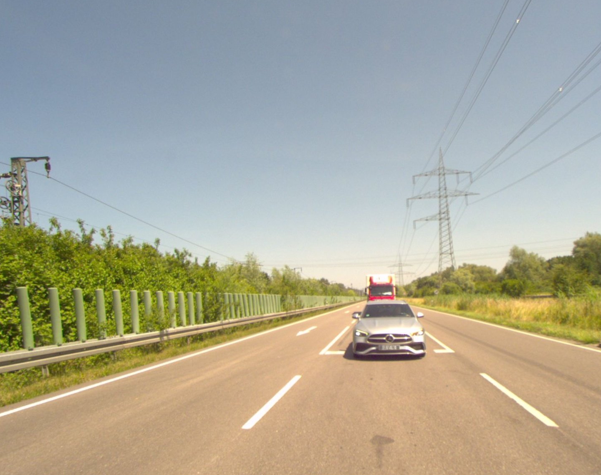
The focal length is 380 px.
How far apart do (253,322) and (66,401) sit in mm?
13015

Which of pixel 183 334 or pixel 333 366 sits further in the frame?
pixel 183 334

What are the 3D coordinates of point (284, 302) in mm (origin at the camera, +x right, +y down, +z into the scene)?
(-977, 4765, 27543)

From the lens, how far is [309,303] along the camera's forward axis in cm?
3720

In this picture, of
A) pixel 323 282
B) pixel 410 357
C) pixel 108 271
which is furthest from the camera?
pixel 323 282

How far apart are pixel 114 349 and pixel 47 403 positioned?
297cm

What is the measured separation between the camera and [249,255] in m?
31.6

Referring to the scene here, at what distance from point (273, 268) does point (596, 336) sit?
41443 mm

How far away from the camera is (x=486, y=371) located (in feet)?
24.1

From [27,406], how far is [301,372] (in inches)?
191

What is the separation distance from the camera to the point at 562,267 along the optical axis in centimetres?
3126

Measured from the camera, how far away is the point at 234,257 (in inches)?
1294

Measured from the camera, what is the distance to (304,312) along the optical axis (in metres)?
35.1

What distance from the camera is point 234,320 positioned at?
18.1 meters

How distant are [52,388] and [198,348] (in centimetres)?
577

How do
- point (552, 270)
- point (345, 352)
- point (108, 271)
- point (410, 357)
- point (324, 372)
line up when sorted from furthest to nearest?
point (552, 270), point (108, 271), point (345, 352), point (410, 357), point (324, 372)

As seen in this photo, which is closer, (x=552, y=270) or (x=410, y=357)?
(x=410, y=357)

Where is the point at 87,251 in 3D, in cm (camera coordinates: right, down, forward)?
(-753, 63, 1503)

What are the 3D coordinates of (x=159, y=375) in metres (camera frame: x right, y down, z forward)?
(-3.23, 3.24, 8.95)

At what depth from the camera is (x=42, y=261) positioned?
41.8ft

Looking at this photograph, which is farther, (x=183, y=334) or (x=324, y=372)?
(x=183, y=334)

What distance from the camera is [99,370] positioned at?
350 inches

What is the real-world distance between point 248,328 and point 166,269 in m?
4.84
